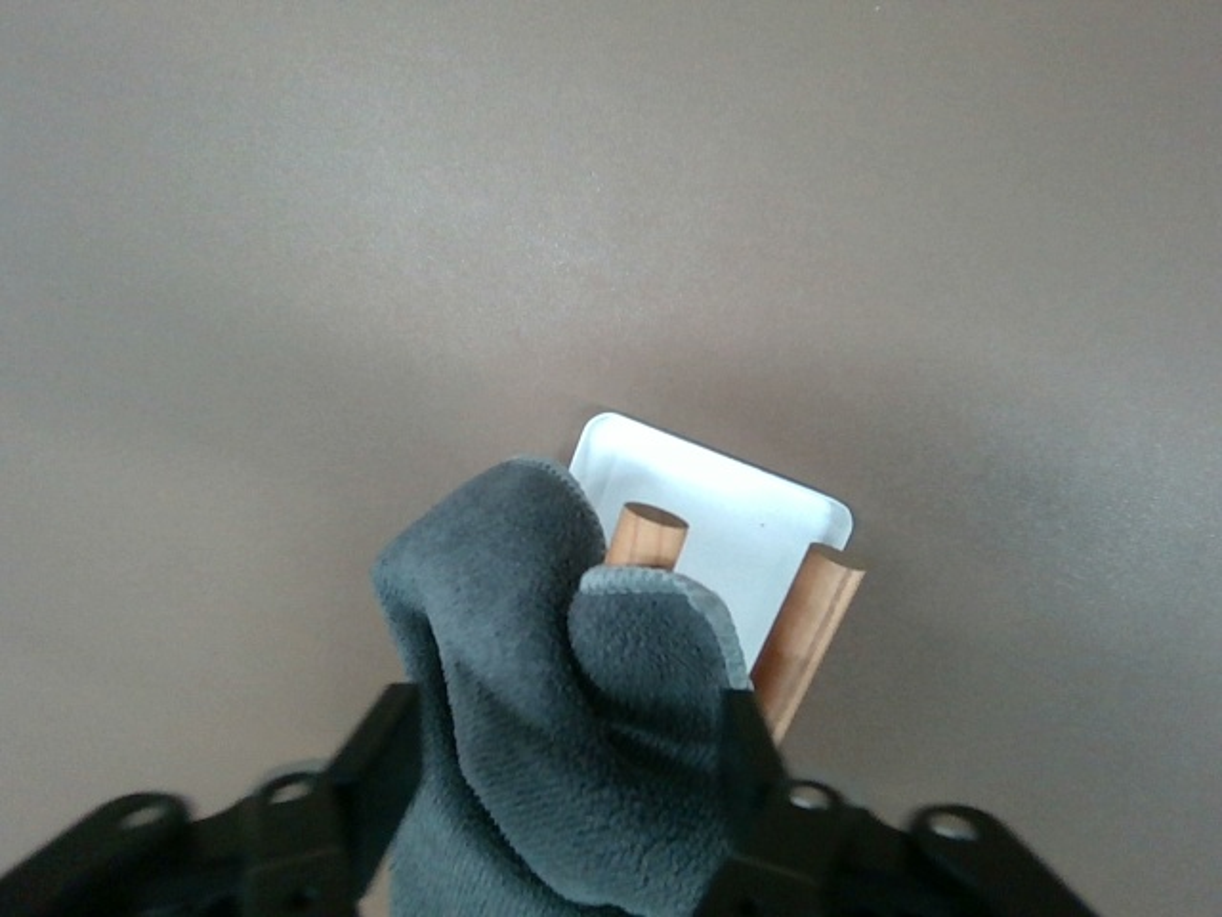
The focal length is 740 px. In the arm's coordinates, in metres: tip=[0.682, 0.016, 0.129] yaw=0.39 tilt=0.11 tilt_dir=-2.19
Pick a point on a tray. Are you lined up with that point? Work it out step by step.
Tray: at (736, 516)
Where the gripper would land: (570, 746)
Gap right in the image ≈ 0.043 m
Gap up in the image ≈ 0.026 m
Image right, in the arm's axes = (cos(yaw), sin(yaw)) = (cos(0.39), sin(0.39)) = (0.925, 0.380)
Image up, in the arm's axes = (-sin(yaw), cos(yaw)) = (-0.380, 0.925)
Move = gap right * image right + gap up * image up = 0.043 * (0.925, 0.380) + 0.026 * (-0.380, 0.925) = (0.030, 0.040) m
Target = tip + move = (0.682, 0.016) + (0.030, 0.040) = (0.712, 0.056) m
Length of the move = sqrt(0.030^2 + 0.040^2) = 0.050 m
Lined up (within 0.02 m)? 0.050 >= 0.02, so no
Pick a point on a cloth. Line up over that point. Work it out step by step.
Cloth: at (554, 652)
Where the gripper would land: (570, 746)
Gap right in the image ≈ -0.003 m
Gap up in the image ≈ 0.021 m
Image right, in the arm's axes = (cos(yaw), sin(yaw)) = (cos(0.39), sin(0.39)) = (0.925, 0.380)
Image up, in the arm's axes = (-sin(yaw), cos(yaw)) = (-0.380, 0.925)
Move = gap right * image right + gap up * image up = -0.003 * (0.925, 0.380) + 0.021 * (-0.380, 0.925) = (-0.011, 0.018) m
Target = tip + move = (0.682, 0.016) + (-0.011, 0.018) = (0.671, 0.034) m
Length of the move = sqrt((-0.011)^2 + 0.018^2) = 0.021 m
Lined up to begin with (within 0.02 m)? 0.021 >= 0.02, so no
